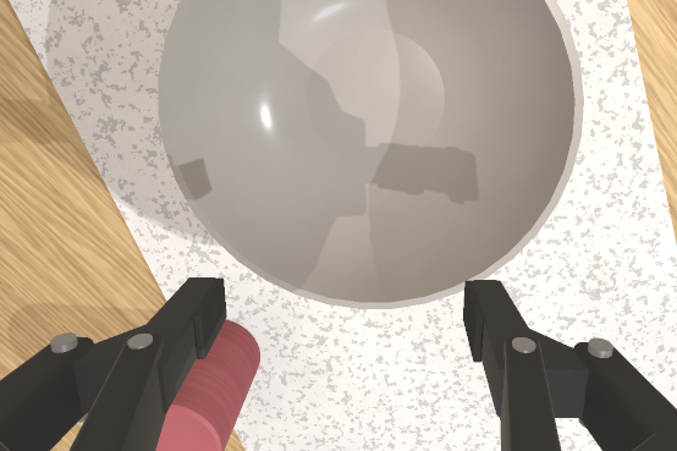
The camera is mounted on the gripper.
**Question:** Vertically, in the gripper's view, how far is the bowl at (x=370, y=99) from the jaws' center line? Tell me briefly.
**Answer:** Jog 3.4 cm up.

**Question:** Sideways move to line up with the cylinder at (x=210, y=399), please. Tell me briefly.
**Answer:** Roughly 6.2 cm to the left for the cylinder at (x=210, y=399).

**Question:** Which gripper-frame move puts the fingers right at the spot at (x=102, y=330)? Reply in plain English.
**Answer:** Approximately 13.7 cm to the left, 8.9 cm down and 12.1 cm forward.

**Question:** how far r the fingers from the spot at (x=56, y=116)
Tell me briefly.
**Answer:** Distance is 18.5 cm.

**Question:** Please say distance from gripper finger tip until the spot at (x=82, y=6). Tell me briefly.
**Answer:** Looks like 17.8 cm.

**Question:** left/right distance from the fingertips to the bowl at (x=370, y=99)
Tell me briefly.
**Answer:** Close to 0.4 cm to the right.

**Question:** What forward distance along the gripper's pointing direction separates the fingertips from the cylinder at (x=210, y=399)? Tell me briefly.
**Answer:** I'd say 6.4 cm.

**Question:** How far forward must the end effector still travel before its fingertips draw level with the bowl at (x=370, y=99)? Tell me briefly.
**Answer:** It's 10.5 cm.

